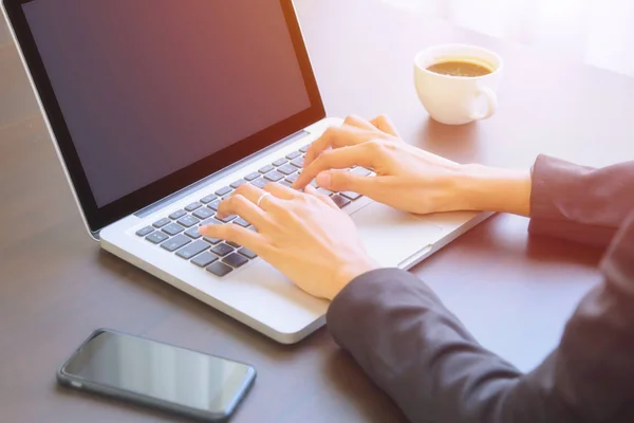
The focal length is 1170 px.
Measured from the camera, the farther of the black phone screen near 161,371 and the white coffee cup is the white coffee cup.
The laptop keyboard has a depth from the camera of 1091 millimeters.
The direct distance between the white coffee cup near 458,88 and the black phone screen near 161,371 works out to 472 millimeters.
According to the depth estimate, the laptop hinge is 1149 millimeters from the camera.
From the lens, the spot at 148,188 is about 1091 millimeters away.
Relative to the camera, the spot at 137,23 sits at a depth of 1086 millimeters.
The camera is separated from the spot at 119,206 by 1069 millimeters.
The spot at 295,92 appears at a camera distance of 1210 millimeters.
